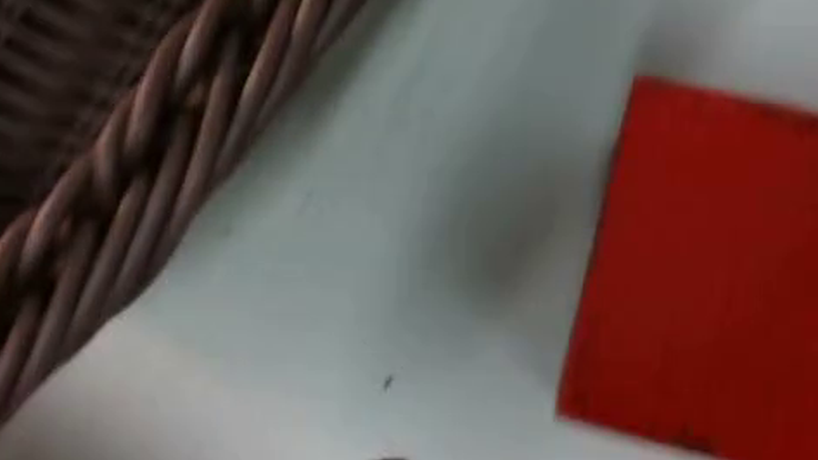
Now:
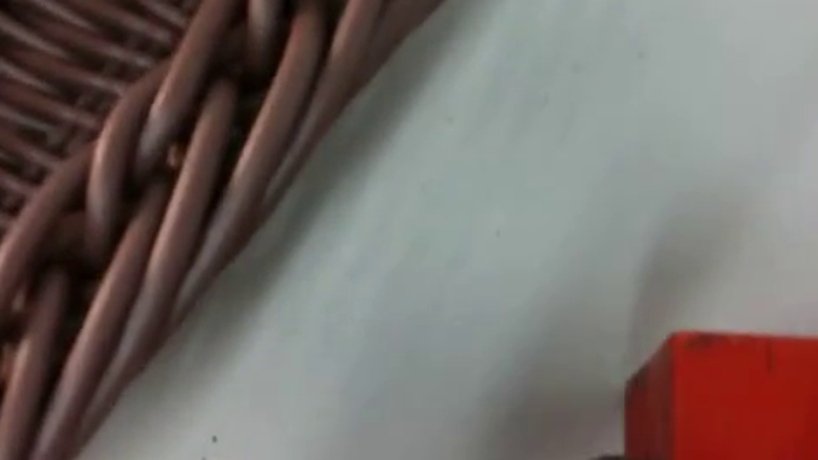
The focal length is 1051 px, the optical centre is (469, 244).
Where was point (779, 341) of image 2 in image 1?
[712, 118]
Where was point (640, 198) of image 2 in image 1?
[636, 29]
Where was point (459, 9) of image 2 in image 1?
out of view
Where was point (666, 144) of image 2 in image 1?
out of view
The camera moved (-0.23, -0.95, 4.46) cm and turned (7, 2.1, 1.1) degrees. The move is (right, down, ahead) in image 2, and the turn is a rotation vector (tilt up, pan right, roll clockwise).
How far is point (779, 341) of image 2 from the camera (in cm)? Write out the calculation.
Same point in image 1: (712, 118)
Lens distortion: small
With the camera's turn undone = (712, 118) rotated by (-7, -2.1, -1.1) degrees = (669, 243)
Disparity in x = 669 - 779 = -110 px
Pixels from centre = 669 - 469 = 200 px
Depth = (focal length · move right - pixels from centre · move ahead) / disparity = (1051 · (-0.23) - 200 · 4.46) / (-110) = (-241.73 - 892) / (-110) = -1133.73 / (-110) = 10.3 cm
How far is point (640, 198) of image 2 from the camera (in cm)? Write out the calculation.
Same point in image 1: (636, 29)
Lens distortion: small
With the camera's turn undone = (636, 29) rotated by (-7, -2.1, -1.1) degrees = (591, 158)
Disparity in x = 591 - 640 = -49 px
Pixels from centre = 591 - 469 = 122 px
Depth = (focal length · move right - pixels from centre · move ahead) / disparity = (1051 · (-0.23) - 122 · 4.46) / (-49) = (-241.73 - 544.12) / (-49) = -785.85 / (-49) = 16.0 cm
